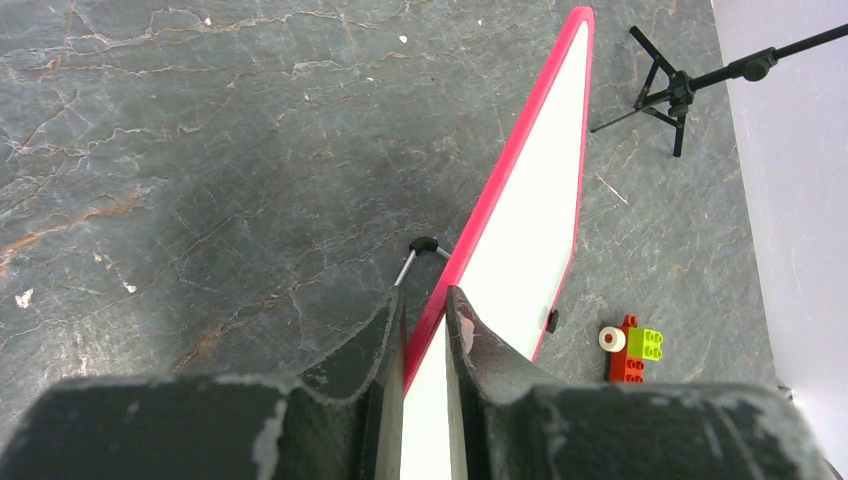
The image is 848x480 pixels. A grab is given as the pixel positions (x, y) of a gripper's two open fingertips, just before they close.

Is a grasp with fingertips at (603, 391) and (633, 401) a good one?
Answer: No

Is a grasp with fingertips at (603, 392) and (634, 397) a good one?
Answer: No

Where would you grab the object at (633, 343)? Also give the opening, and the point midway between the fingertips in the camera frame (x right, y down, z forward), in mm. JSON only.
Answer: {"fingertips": [[624, 381], [631, 309]], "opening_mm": 81, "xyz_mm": [223, 118, 488]}

